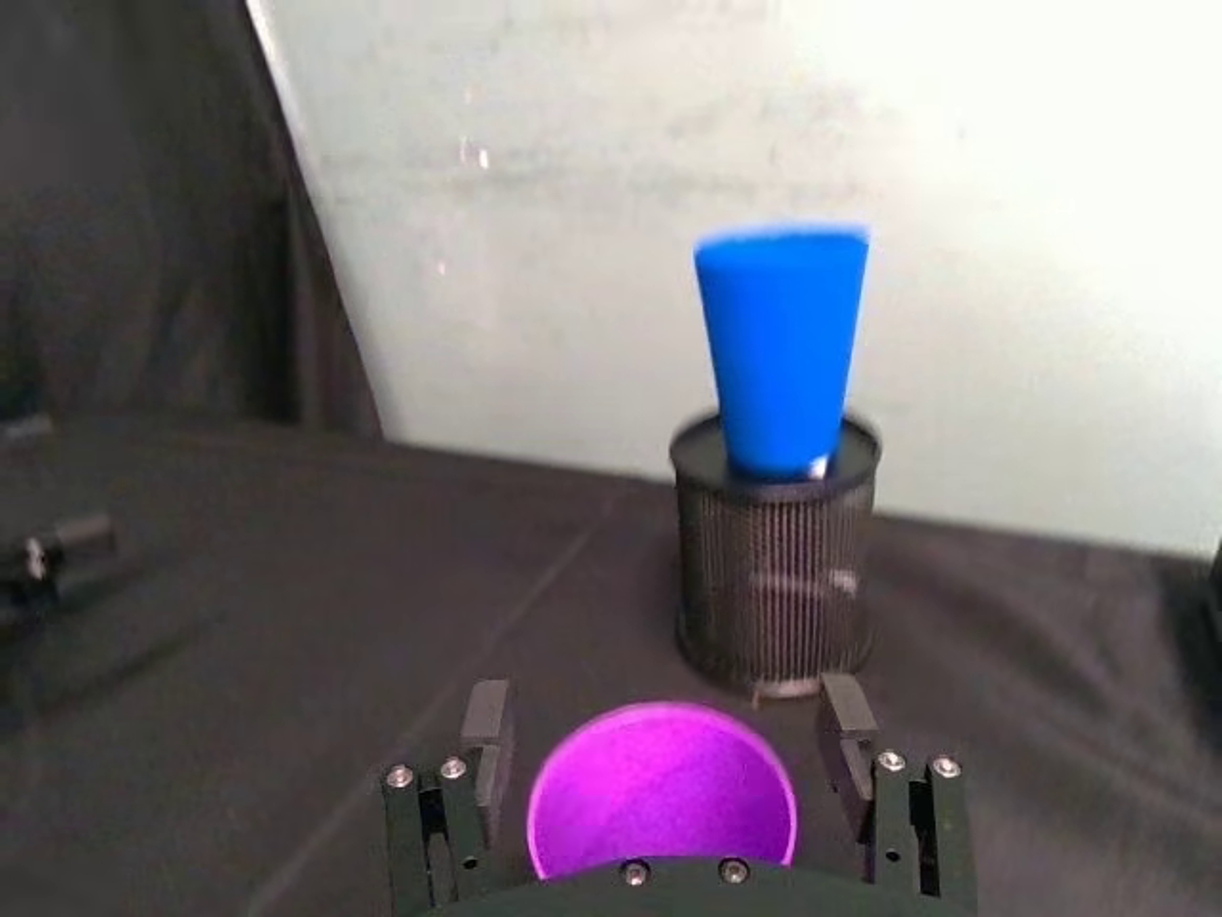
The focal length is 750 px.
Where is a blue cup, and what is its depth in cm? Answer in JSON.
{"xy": [778, 285], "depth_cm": 25.0}
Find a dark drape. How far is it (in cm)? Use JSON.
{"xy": [167, 281], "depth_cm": 75.5}
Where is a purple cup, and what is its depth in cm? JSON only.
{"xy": [663, 778], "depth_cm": 20.9}
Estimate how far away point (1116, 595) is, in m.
0.349
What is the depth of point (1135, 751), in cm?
27.0
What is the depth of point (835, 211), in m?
0.626
